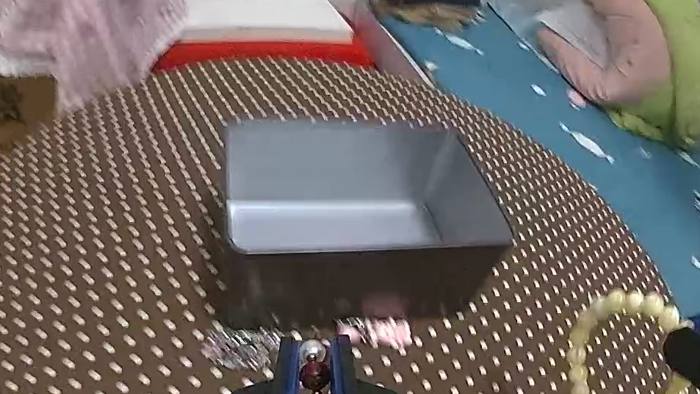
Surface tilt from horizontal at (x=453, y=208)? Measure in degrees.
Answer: 89 degrees
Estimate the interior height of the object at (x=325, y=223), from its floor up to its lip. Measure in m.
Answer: 0.065 m
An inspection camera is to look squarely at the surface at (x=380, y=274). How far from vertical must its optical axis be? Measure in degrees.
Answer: 89 degrees
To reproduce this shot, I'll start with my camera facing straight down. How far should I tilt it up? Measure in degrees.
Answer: 48 degrees
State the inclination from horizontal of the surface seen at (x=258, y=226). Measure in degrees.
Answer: 1 degree
